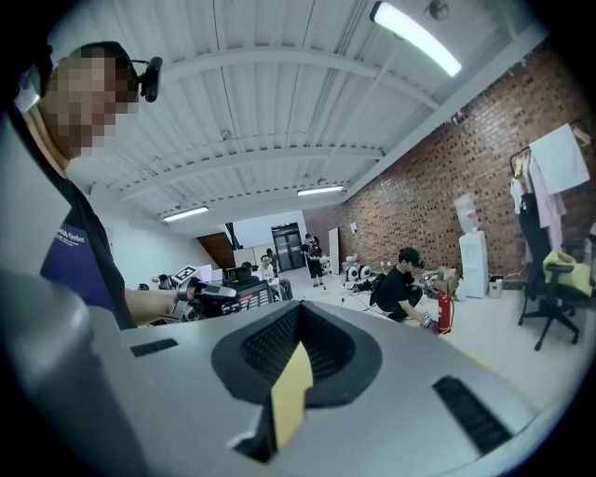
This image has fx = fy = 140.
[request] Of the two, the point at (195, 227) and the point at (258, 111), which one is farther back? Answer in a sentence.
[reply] In this photo, of the point at (195, 227) and the point at (258, 111), the more distant one is the point at (195, 227).
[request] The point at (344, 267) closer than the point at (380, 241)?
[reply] no
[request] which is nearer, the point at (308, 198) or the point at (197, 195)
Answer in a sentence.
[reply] Measured from the camera, the closer of the point at (308, 198) and the point at (197, 195) is the point at (197, 195).
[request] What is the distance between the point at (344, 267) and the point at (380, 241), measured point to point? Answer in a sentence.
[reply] A straight line from the point at (344, 267) to the point at (380, 241) would be 6.1 feet long.
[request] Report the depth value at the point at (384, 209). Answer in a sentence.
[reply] Relative to the camera, the point at (384, 209) sits at a depth of 9.7 feet.
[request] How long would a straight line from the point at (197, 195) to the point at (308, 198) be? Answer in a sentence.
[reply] The 3D distance between the point at (197, 195) and the point at (308, 198) comes to 10.2 feet.
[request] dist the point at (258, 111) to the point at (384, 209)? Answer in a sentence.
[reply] As the crow flies, the point at (258, 111) to the point at (384, 209) is 10.2 feet.
